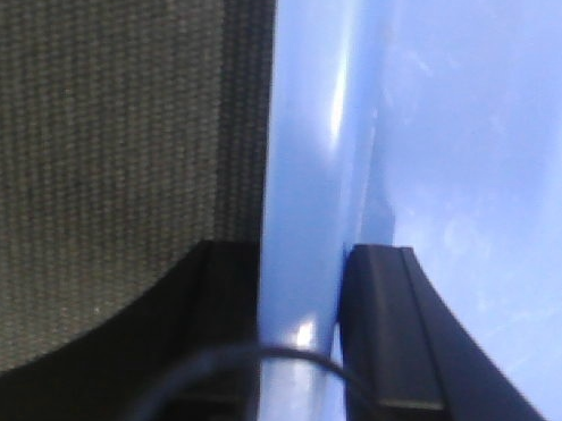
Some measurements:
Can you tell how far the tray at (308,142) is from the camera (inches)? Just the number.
3.5
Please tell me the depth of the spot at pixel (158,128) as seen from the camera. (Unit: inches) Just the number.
4.9
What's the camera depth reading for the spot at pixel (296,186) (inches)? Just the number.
3.6
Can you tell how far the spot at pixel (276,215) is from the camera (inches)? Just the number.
3.7
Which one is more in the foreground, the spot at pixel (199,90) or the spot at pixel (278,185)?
spot at pixel (278,185)
